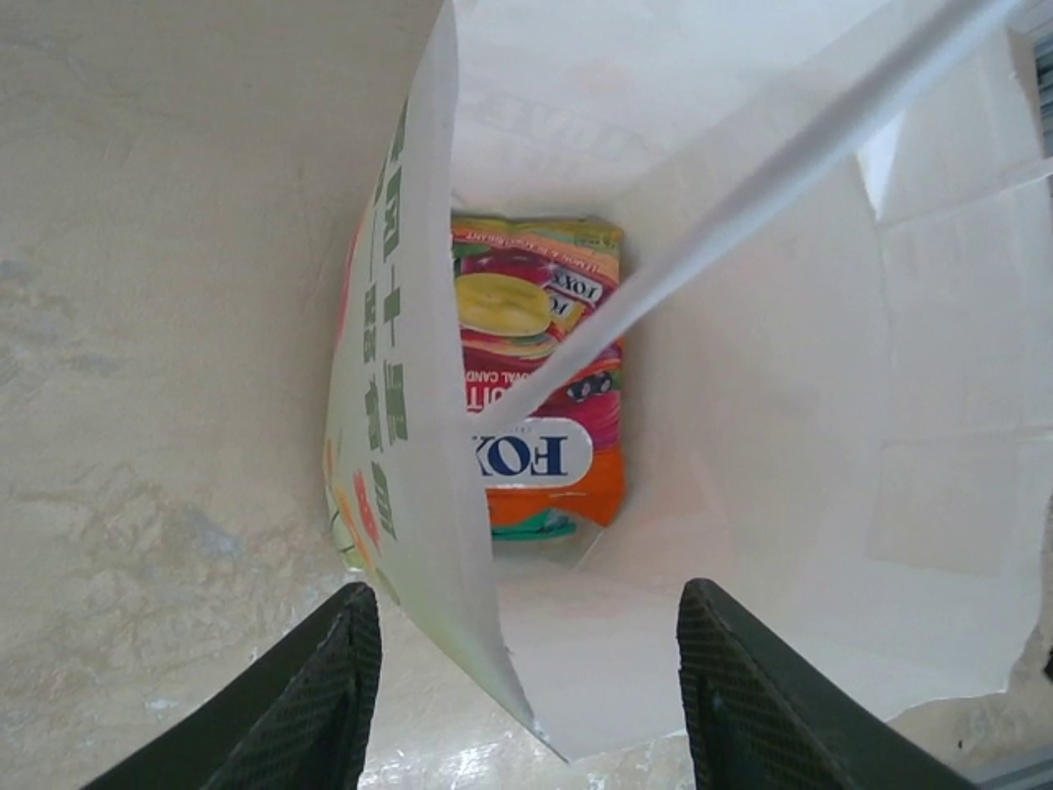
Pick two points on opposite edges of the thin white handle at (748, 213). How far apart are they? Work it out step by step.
Physical span ≈ 1.8 cm
Edges: (730, 192), (759, 226)
Span in pixels = sqrt((759 - 730)^2 + (226 - 192)^2) = 45 px
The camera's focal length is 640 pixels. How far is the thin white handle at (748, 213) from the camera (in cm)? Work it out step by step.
Depth = focal length * physical span / span in pixels = 640 * 1.8 / 45 = 25.6 cm
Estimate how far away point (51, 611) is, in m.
0.28
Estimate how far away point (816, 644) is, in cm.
19.5
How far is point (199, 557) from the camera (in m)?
0.31
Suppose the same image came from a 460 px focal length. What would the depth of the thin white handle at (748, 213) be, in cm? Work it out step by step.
Depth = focal length * physical span / span in pixels = 460 * 1.8 / 45 = 18.4 cm
